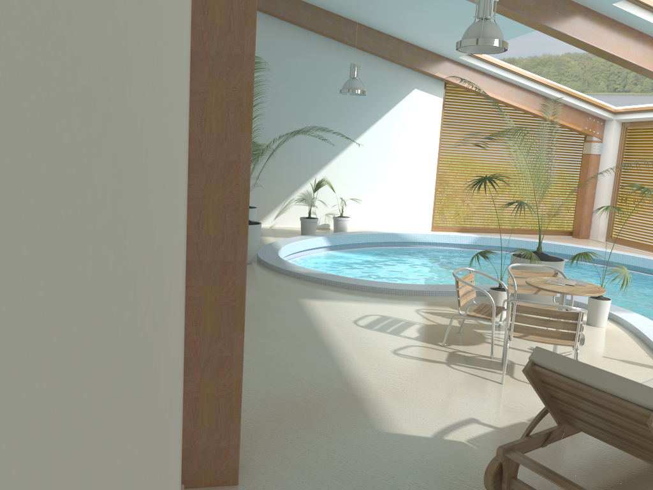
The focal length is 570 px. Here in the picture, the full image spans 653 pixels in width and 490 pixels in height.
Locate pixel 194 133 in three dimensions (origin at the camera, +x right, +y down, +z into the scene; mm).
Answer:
(-633, -535, 2706)

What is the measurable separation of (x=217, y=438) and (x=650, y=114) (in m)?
13.3

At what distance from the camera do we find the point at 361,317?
6385 millimetres

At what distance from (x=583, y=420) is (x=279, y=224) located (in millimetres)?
10668

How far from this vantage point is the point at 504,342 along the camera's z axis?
5102mm

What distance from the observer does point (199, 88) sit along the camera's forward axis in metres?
2.68

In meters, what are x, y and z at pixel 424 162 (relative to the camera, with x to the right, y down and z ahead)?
(2.40, -2.02, 13.84)

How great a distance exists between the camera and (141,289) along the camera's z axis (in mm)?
677

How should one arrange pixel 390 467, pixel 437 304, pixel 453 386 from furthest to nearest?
pixel 437 304 > pixel 453 386 > pixel 390 467

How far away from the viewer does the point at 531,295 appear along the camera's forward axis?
7.14 meters

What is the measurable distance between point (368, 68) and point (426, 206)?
3596mm

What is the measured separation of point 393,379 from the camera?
465cm

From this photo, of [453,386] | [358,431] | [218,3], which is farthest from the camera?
[453,386]

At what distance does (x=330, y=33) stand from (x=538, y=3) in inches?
212

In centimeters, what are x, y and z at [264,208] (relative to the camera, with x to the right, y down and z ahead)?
(-144, -84, 1320)

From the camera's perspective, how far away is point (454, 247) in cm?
1356

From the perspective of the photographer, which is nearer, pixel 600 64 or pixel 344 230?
pixel 344 230

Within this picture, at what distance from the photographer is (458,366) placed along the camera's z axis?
504cm

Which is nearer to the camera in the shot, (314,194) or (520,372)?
(520,372)

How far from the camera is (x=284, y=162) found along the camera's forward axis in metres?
13.1

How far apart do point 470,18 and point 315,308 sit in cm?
667

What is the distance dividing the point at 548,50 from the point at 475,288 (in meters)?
16.9

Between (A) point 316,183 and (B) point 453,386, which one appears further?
(A) point 316,183
